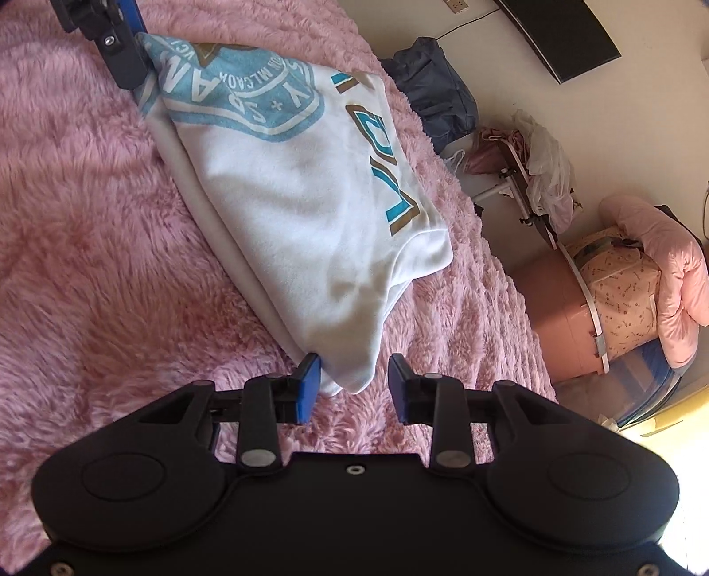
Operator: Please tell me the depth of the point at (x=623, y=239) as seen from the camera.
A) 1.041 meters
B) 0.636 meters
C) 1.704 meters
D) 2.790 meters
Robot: A
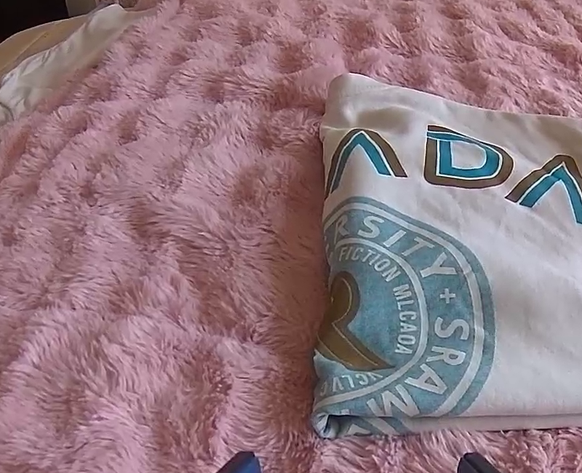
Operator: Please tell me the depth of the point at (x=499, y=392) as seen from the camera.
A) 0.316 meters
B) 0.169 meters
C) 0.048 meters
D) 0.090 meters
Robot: B
